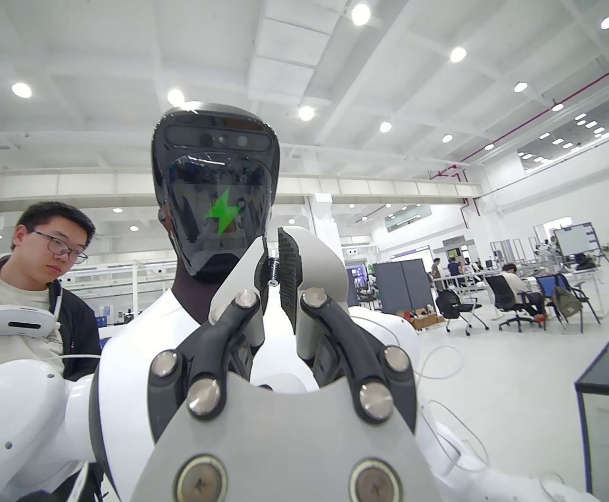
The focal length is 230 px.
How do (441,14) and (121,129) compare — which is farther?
(121,129)

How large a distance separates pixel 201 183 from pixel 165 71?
3817 millimetres

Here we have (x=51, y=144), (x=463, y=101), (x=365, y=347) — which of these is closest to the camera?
(x=365, y=347)

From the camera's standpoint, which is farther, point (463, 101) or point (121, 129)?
point (463, 101)

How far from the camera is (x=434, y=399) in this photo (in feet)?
6.946

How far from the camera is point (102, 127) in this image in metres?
3.498

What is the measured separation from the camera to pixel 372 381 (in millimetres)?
60

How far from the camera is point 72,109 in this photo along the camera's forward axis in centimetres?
309.5

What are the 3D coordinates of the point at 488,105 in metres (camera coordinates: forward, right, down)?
(4.064, 3.780, -2.635)

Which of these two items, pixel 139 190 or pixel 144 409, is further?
pixel 139 190

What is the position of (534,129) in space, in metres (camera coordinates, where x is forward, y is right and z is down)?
(4.590, 5.444, -2.536)

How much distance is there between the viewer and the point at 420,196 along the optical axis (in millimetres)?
5898

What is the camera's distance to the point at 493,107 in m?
4.121

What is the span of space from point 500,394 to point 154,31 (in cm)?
522.7

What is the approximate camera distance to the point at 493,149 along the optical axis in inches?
215.78

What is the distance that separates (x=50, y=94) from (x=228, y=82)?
2397 mm

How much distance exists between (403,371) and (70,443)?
0.335m

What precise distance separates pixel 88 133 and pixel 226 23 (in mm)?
2697

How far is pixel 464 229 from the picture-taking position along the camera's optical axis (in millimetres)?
6101

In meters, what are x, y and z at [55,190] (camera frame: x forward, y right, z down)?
(3.685, -3.986, -0.880)

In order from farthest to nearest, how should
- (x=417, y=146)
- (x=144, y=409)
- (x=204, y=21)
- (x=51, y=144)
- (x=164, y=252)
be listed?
(x=164, y=252), (x=417, y=146), (x=51, y=144), (x=204, y=21), (x=144, y=409)

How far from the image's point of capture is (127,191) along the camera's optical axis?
3985 mm

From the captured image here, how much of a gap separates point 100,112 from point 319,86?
3.384 metres
